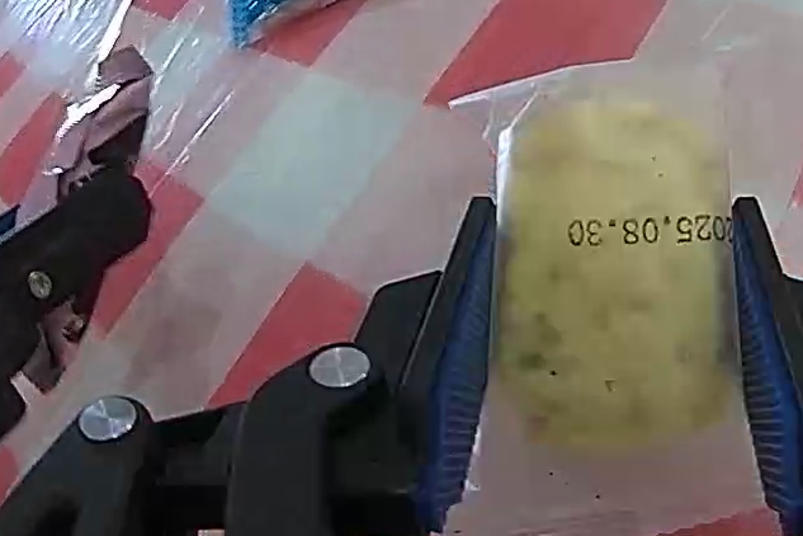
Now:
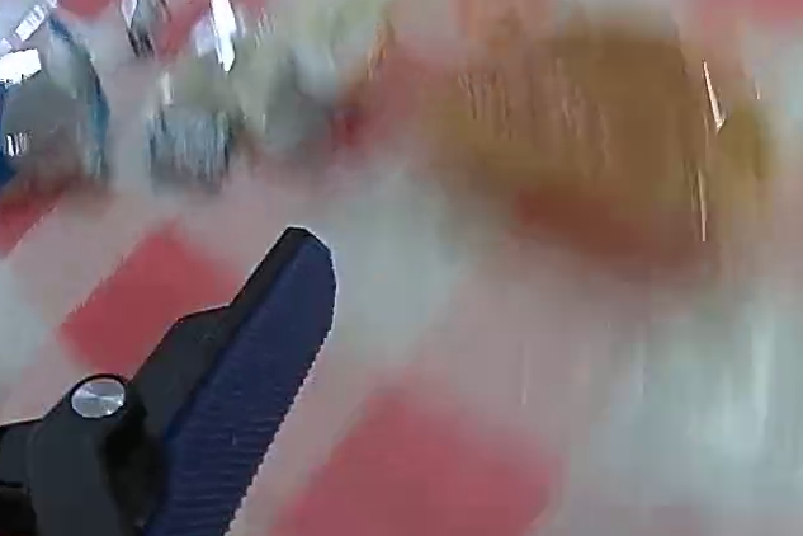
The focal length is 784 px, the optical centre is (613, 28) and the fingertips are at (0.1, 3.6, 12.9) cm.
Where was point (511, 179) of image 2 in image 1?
out of view
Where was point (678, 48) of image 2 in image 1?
out of view
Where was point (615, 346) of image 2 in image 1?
out of view
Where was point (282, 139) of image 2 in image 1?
out of view
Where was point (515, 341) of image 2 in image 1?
out of view
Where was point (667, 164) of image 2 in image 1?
out of view
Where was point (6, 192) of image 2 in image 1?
[300, 5]
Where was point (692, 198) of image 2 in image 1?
out of view
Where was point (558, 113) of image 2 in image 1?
out of view
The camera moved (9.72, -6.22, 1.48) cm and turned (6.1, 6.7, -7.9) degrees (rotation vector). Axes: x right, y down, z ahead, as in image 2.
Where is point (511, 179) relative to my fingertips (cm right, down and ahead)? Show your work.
In image 1: out of view, so can't triangulate
Depth ≈ 21.6 cm
Right of the camera = (x - centre x) * depth / focal length = (511 - 613) * 21.6 / 784 = -2.8 cm
Down from the camera = (y - centre y) * depth / focal length = (179 - 28) * 21.6 / 784 = 4.2 cm
Offset = (right, down, depth) - fingertips = (-2.8, 4.2, 21.6) - (0.1, 3.6, 12.9) = (-2.9, 0.6, 8.7) cm
If I closed now, would that point be between the fingertips? no
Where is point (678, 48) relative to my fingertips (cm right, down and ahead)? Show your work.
In image 1: out of view, so can't triangulate
Depth ≈ 19.8 cm
Right of the camera = (x - centre x) * depth / focal length = (678 - 613) * 19.8 / 784 = 1.6 cm
Down from the camera = (y - centre y) * depth / focal length = (48 - 28) * 19.8 / 784 = 0.5 cm
Offset = (right, down, depth) - fingertips = (1.6, 0.5, 19.8) - (0.1, 3.6, 12.9) = (1.5, -3.1, 6.9) cm
If I closed now, would that point be between the fingertips? no
